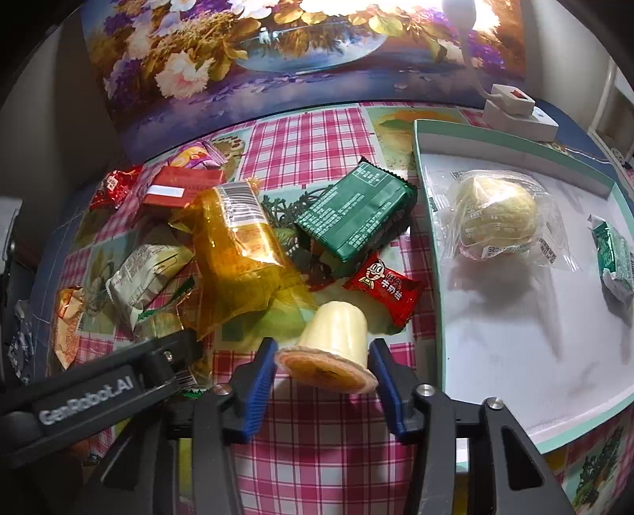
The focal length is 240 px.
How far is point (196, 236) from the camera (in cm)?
12.3
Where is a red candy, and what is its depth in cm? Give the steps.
Pixel: (395, 290)
Endpoints: (360, 267), (413, 308)
Size in the image = √((413 − 360)² + (308 − 267)²) = 67 px
Real size ≈ 3.8 cm
Distance = focal length × real size ÷ size in the image = 240 × 3.8 ÷ 67 = 13.6 cm
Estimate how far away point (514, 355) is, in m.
0.106
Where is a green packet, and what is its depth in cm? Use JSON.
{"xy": [355, 217], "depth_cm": 13.3}
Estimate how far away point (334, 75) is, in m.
0.203
